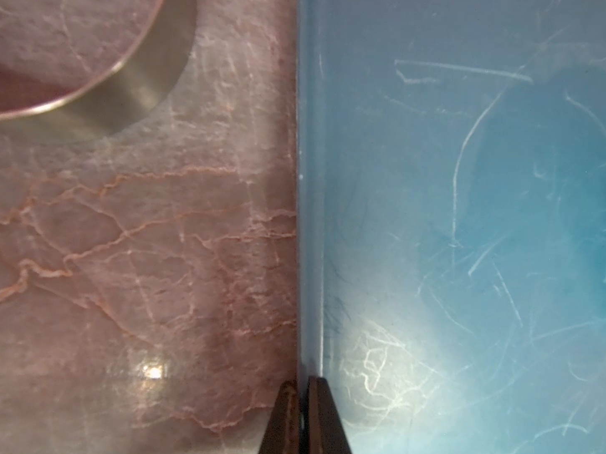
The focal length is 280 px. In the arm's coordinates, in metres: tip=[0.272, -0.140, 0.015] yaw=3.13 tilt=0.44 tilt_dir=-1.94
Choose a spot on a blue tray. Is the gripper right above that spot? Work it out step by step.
Blue tray: at (497, 111)
Going straight down, the gripper lands at: (303, 389)
Offset right in the picture ≈ 0.065 m
Offset up in the picture ≈ 0.089 m
Picture right, in the arm's axes = (cos(yaw), sin(yaw)) = (cos(3.13), sin(3.13)) = (-1.000, 0.012)
Picture up, in the arm's axes = (-sin(yaw), cos(yaw)) = (-0.012, -1.000)
Move = offset right × picture right + offset up × picture up = 0.065 × (-1.000, 0.012) + 0.089 × (-0.012, -1.000) = (-0.066, -0.088) m
Target = tip + move = (0.272, -0.140) + (-0.066, -0.088) = (0.206, -0.228) m
Length of the move = √((-0.066)² + (-0.088)²) = 0.110 m
Lined up (within 0.02 m)? 0.110 ≥ 0.02, so no
